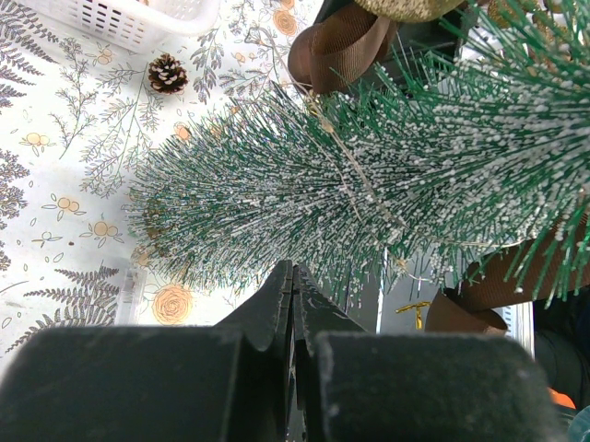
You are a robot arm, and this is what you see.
If this photo were rotated 90 degrees counterclockwise, would the pine cone end up below or above the tree? Below.
If the box drawn around the pine cone is expanded until it covers the tree too, which vertical edge of the box stays where it was, the left or right one? Left.
If a lamp at the camera lit two equally pale objects, which would get more light, the tree or the pine cone? The tree.
Making a collage where they overlap and the real depth order is kept, which of the tree or the pine cone goes behind? The pine cone.
In a top-to-bottom list of what's in the photo, would the pine cone be placed ahead of the tree? Yes.
